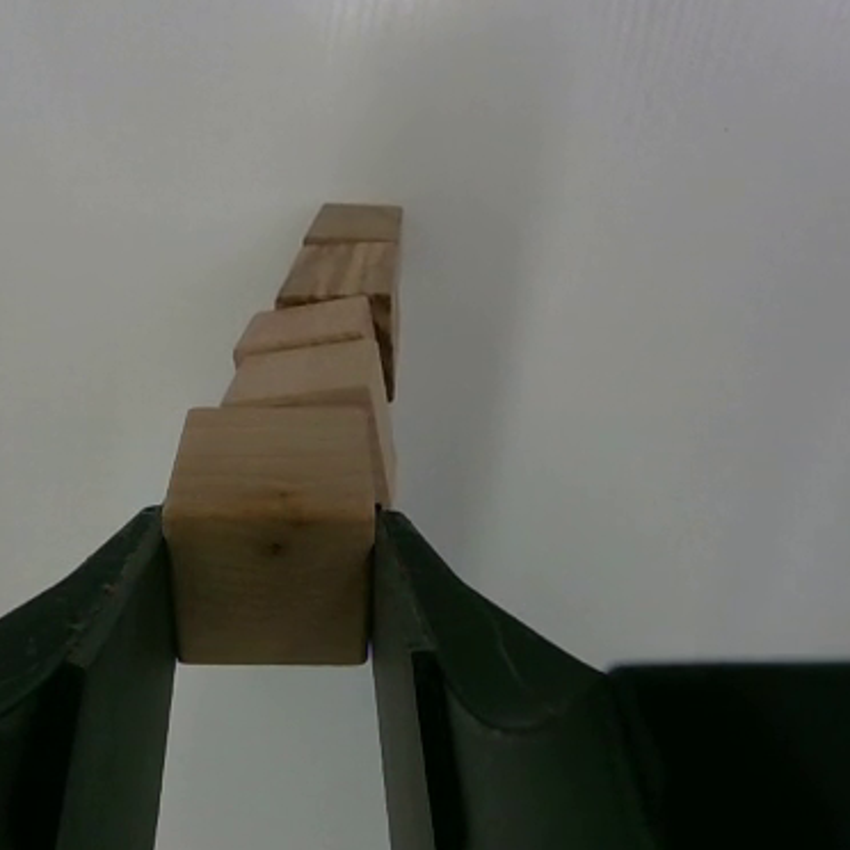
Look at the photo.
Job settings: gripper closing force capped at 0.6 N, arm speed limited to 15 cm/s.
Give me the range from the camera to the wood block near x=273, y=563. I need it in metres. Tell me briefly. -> Depth: 0.129 metres.
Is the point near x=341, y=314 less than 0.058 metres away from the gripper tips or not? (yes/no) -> No.
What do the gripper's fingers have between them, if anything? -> The fingers are on either side of a wooden block.
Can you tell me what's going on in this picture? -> A dark two-fingered gripper is seen from above at a wooden block, with several more wooden blocks lined up beyond it over a plain pale surface.
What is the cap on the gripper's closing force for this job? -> 0.6 N
